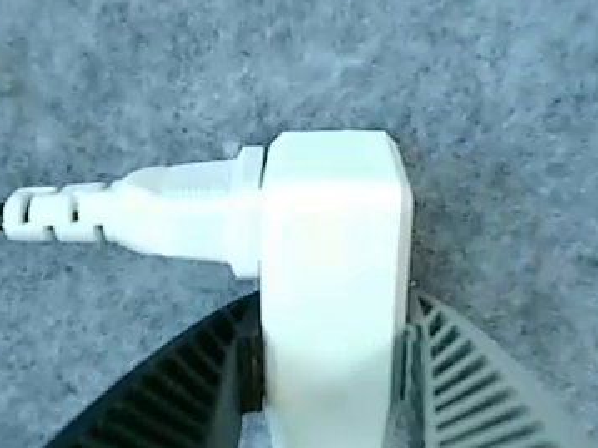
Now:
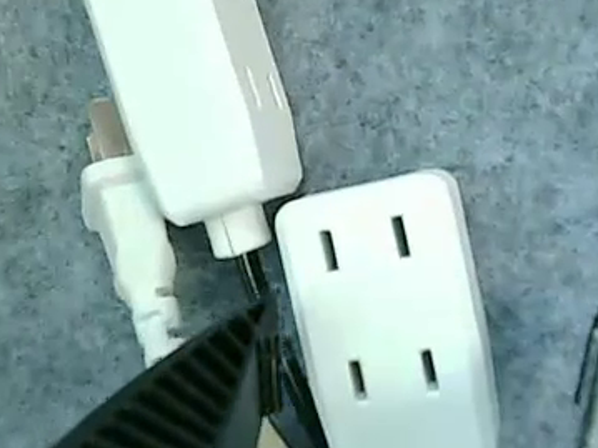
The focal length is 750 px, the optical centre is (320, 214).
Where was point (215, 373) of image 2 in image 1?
on the gripper
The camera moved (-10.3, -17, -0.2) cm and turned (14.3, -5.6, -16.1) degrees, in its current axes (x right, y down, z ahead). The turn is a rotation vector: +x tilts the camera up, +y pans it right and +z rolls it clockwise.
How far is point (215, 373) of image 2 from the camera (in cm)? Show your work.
Match in image 1: it moves with the camera, so can't triangulate
Depth by eye ≈ 11.1 cm
